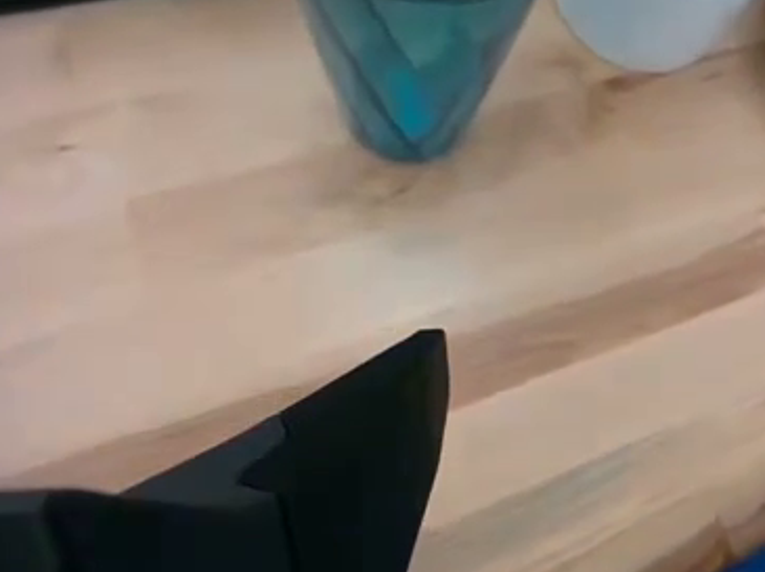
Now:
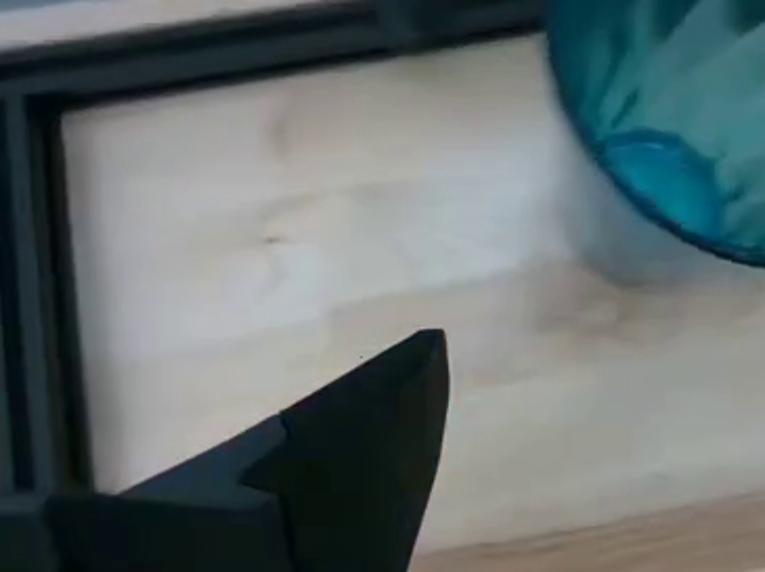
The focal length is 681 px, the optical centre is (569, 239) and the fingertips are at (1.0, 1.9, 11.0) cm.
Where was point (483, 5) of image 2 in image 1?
out of view
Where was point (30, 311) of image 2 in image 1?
out of view
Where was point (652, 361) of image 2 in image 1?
[431, 219]
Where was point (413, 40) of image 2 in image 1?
out of view
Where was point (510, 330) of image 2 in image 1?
[301, 206]
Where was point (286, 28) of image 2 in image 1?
out of view
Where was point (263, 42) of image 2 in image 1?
out of view
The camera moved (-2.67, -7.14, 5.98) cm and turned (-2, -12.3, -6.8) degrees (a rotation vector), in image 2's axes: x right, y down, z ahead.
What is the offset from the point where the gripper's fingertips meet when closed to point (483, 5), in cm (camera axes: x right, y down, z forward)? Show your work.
In image 1: out of view, so can't triangulate
Estimated depth ≈ 27.1 cm
Right of the camera = (x - centre x) * depth / focal length = (483 - 569) * 27.1 / 681 = -3.4 cm
Down from the camera = (y - centre y) * depth / focal length = (5 - 239) * 27.1 / 681 = -9.3 cm
From the fingertips = (right, down, depth) - fingertips = (-3.4, -9.3, 27.1) - (1.0, 1.9, 11.0) = (-4.4, -11.2, 16.1) cm
Would the fingertips close on that exact spot? no
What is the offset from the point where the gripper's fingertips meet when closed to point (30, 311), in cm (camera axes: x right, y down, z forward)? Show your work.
In image 1: out of view, so can't triangulate
Estimated depth ≈ 23.4 cm
Right of the camera ≈ -18.8 cm
Down from the camera ≈ 2.5 cm
From the fingertips = (right, down, depth) - fingertips = (-18.8, 2.5, 23.4) - (1.0, 1.9, 11.0) = (-19.8, 0.6, 12.4) cm
Would the fingertips close on that exact spot? no
